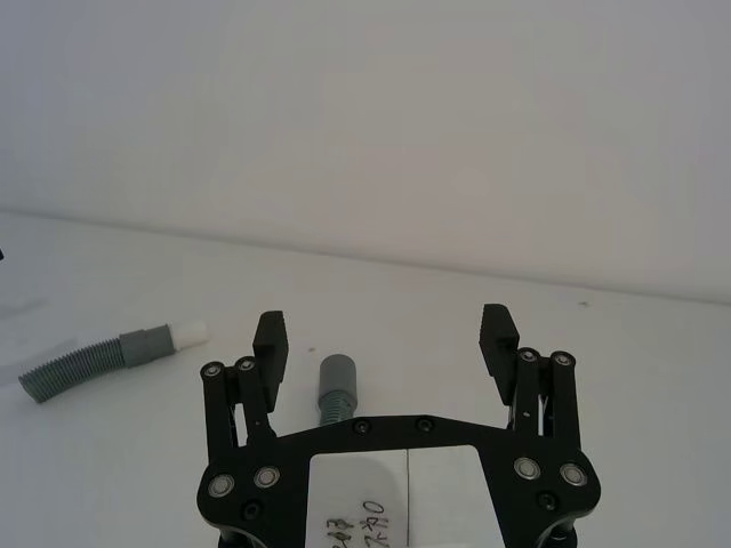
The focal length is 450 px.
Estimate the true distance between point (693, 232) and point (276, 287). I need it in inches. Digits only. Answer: 15.9
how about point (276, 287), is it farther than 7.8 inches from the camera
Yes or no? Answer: Yes
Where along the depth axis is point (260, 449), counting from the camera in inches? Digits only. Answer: 4.6
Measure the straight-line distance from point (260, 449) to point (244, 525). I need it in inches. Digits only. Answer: 0.8
